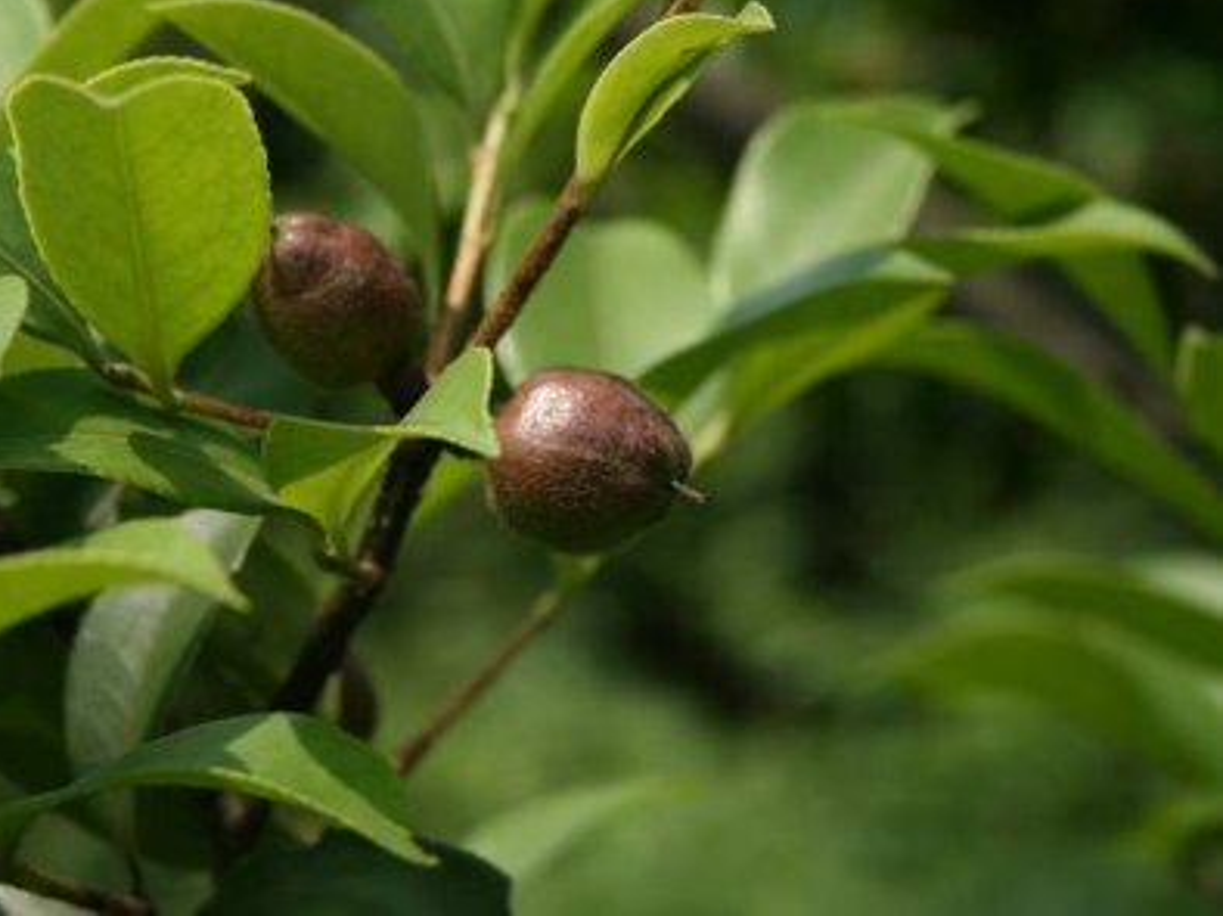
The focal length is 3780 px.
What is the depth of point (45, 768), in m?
0.436
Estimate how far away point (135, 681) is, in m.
0.400
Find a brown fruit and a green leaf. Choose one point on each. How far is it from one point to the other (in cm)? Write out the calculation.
Brown fruit: pixel (585, 461), depth ≈ 36.1 cm
Green leaf: pixel (252, 771), depth ≈ 33.9 cm
Offset across the image ≈ 4.1 cm
Depth offset = 36.1 − 33.9 = 2.2 cm
Total distance = √(offset across the image² + depth offset²) = √(4.1² + 2.2²) = 4.7 cm
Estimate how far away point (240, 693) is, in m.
0.429
